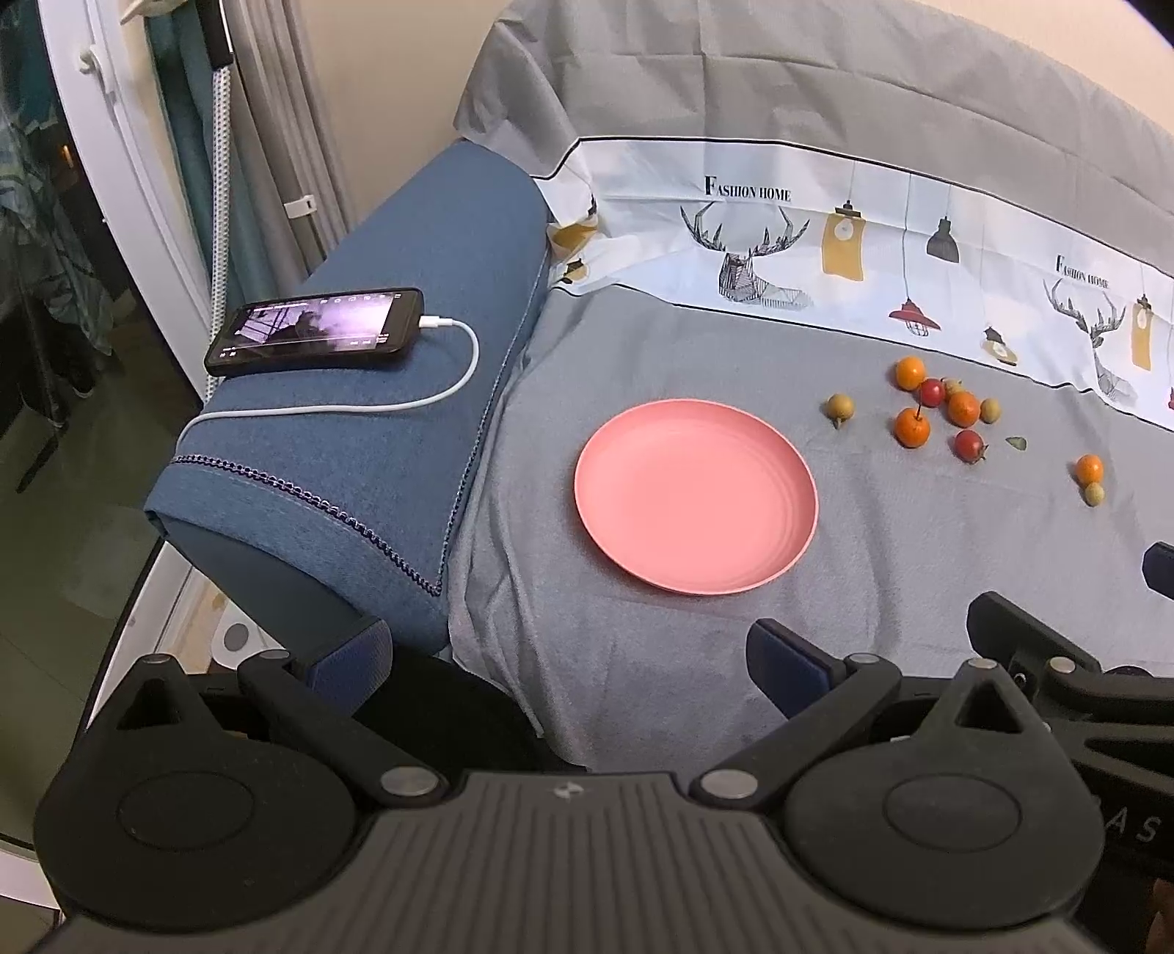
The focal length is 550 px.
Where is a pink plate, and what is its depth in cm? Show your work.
Location: (695, 494)
Edge pixels: (574, 476), (816, 518)
Size in the image = √((816 - 574)² + (518 - 476)²) = 246 px
True size ≈ 20.1 cm
Depth = focal length · true size / size in the image = 550 · 20.1 / 246 = 44.9 cm
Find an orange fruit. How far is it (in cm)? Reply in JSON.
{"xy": [963, 409], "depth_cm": 47.7}
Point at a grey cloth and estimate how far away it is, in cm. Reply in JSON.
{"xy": [633, 677], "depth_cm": 36.3}
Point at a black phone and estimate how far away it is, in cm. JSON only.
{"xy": [344, 329], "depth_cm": 34.3}
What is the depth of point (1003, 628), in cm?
11.3
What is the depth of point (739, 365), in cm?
55.9
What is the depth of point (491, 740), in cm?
34.5
